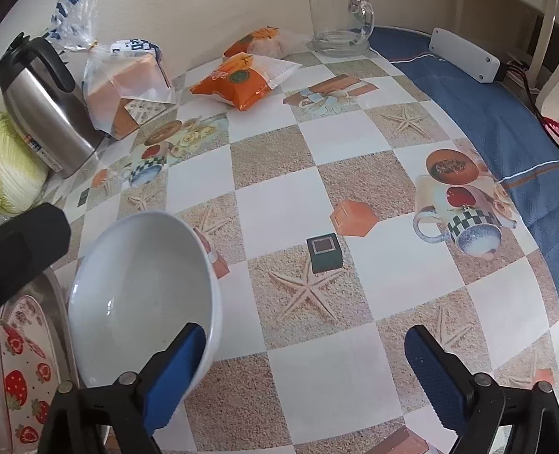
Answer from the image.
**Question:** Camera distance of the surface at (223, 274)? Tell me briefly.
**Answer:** The z-distance from the camera to the surface at (223, 274) is 0.168 m.

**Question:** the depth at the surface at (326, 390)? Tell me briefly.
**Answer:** The distance between the lens and the surface at (326, 390) is 0.119 m.

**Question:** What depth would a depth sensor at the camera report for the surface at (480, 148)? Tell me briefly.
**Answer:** The z-distance from the camera to the surface at (480, 148) is 0.175 m.

